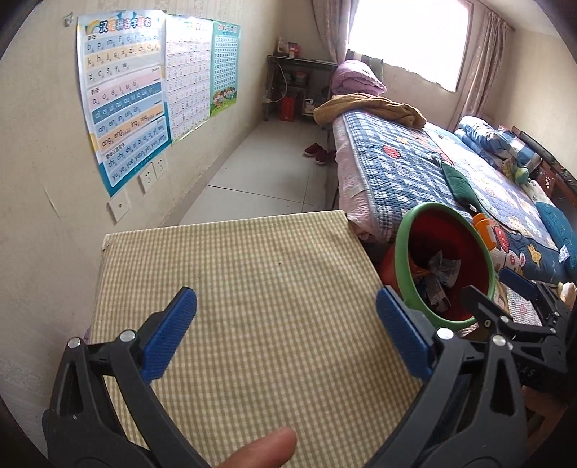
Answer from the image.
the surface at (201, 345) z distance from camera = 27.2 cm
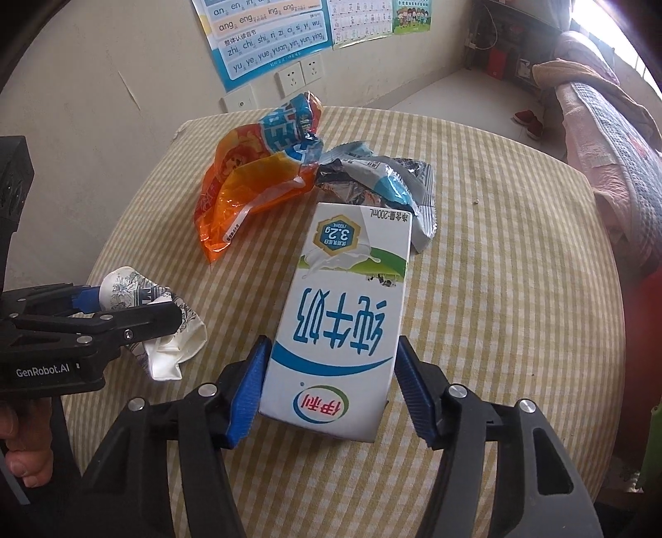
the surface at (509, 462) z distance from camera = 4.7 cm
